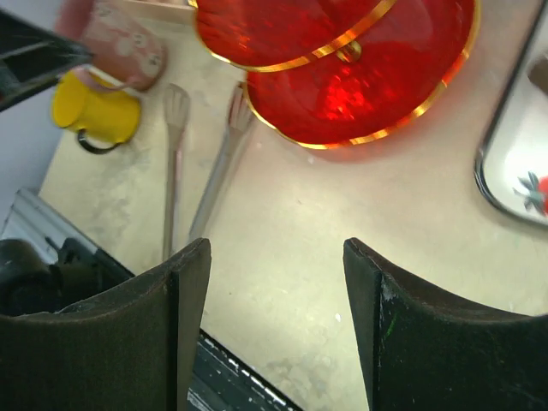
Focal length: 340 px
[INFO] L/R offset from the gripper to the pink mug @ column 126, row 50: left by 20.3 cm
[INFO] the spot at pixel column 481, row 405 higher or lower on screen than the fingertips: lower
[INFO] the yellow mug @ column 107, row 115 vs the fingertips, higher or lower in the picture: higher
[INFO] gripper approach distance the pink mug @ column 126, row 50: 36.2 cm
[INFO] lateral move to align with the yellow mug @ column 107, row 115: left by 23.6 cm
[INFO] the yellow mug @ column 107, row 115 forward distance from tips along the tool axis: 30.8 cm
